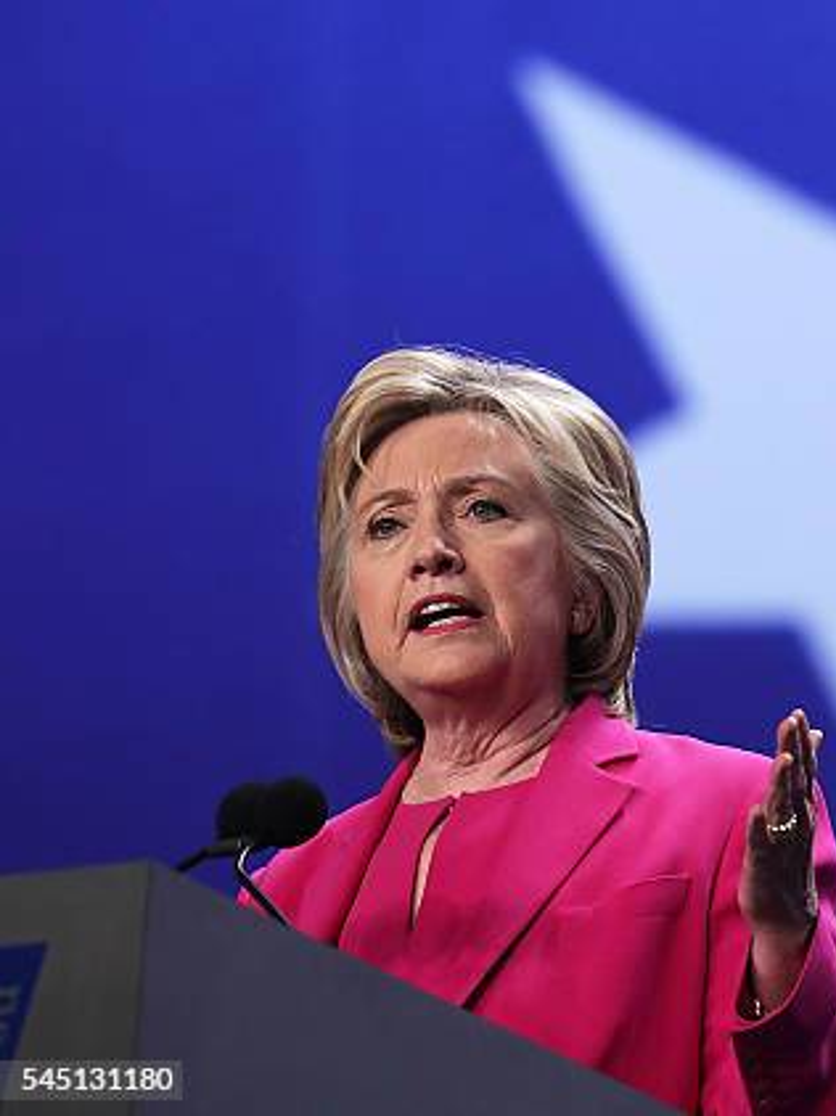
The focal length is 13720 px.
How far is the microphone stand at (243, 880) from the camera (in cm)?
761.8
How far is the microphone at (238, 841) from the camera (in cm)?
765.8
